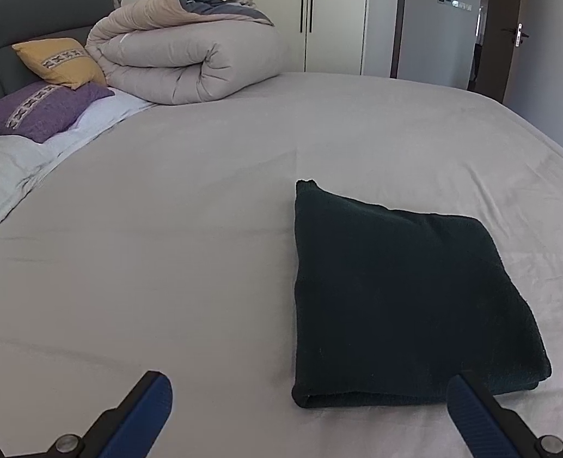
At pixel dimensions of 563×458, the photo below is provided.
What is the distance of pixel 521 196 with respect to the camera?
20.77 inches

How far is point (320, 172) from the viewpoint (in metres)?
0.58

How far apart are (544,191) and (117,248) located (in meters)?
0.80

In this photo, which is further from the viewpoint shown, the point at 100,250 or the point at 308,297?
the point at 100,250

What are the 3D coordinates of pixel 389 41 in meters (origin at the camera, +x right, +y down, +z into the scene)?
(0.943, -1.779, 2.641)

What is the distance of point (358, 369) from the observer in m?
0.26

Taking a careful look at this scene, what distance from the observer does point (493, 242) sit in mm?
381

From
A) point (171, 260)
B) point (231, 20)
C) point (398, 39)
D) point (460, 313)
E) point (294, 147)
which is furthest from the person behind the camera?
point (398, 39)

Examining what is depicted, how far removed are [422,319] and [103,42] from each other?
1699 mm

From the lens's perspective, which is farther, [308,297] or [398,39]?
[398,39]

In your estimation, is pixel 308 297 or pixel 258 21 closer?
pixel 308 297

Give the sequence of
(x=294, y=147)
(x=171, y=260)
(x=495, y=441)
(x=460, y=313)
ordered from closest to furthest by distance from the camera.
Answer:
(x=495, y=441), (x=460, y=313), (x=171, y=260), (x=294, y=147)

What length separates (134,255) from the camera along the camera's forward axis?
413 mm

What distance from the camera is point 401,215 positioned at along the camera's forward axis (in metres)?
0.44

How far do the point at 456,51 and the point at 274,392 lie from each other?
3.96 meters

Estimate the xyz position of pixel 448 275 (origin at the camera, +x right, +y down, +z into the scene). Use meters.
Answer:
(0.187, 0.048, 0.338)

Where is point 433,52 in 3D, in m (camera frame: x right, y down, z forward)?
(1.554, -1.950, 2.960)

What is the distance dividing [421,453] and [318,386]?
0.10m

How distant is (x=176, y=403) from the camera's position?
24.4 centimetres

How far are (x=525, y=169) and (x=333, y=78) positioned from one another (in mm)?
1018

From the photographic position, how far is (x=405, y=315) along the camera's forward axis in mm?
302

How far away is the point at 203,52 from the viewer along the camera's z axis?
1.07m

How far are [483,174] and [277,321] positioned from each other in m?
0.55
